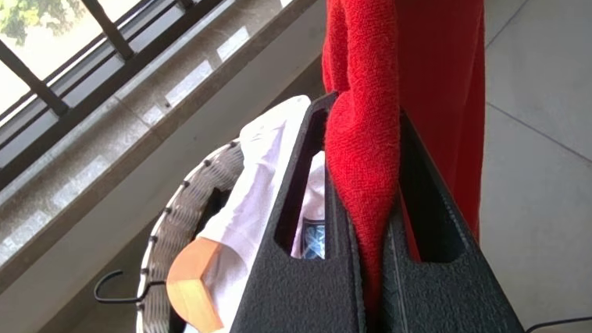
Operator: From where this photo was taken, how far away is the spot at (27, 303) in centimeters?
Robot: Roughly 82.5 cm from the viewpoint.
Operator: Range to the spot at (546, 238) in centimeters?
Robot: Close to 89.2 cm.
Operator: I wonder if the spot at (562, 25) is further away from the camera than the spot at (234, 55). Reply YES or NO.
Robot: YES
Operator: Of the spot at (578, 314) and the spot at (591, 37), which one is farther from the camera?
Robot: That would be the spot at (591, 37).
